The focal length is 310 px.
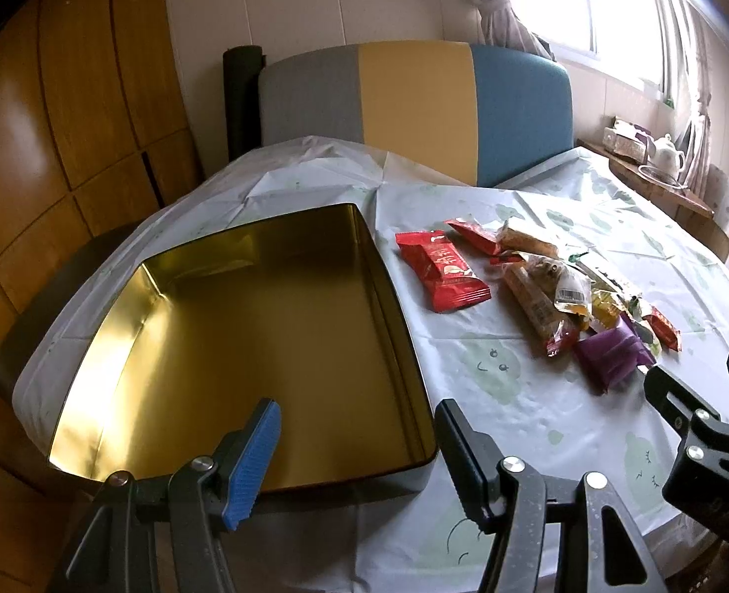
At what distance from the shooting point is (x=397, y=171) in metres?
0.895

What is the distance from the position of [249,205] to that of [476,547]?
21.36 inches

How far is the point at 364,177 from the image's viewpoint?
0.664 m

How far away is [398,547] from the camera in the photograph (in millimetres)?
120

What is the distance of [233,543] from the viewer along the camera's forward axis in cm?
12.0

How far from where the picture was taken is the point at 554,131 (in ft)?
2.606

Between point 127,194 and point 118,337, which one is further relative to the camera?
point 127,194

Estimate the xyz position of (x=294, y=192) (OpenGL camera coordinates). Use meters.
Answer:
(-0.121, 0.186, -0.509)

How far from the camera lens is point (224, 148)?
1.258m

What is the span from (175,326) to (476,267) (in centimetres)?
32.0

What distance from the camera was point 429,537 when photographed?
123 millimetres

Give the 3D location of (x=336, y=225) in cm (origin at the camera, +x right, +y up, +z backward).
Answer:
(-2.9, 7.7, -32.3)

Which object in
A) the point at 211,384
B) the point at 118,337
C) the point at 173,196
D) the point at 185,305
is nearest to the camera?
the point at 211,384

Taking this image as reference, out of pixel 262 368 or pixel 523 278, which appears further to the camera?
pixel 523 278

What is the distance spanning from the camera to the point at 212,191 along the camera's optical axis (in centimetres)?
63.8

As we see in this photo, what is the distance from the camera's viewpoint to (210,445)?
17.3 centimetres

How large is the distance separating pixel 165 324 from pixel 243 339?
0.113 m

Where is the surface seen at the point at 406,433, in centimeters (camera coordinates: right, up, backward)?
(2.7, -8.5, -17.4)

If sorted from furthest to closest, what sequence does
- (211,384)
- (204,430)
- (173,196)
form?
(173,196) > (211,384) > (204,430)

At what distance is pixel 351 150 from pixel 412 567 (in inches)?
37.54

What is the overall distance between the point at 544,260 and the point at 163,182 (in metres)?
1.398

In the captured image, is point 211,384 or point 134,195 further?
point 134,195

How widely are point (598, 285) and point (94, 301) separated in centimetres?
70.6
